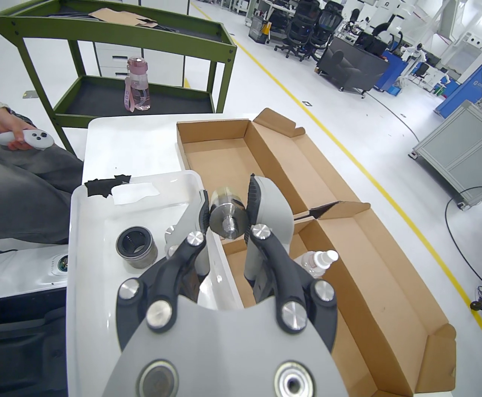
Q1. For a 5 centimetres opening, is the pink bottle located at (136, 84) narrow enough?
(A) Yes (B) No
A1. (B)

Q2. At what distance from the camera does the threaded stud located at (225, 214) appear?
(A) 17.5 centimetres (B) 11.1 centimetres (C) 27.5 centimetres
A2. (B)

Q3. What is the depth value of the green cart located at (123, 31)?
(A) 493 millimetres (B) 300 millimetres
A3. (A)

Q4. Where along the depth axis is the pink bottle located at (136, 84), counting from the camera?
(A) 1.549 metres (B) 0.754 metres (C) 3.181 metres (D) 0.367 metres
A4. (B)

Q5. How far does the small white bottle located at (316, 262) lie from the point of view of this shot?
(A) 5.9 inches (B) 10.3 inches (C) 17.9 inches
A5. (B)

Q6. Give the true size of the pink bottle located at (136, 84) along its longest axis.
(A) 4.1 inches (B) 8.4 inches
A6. (B)

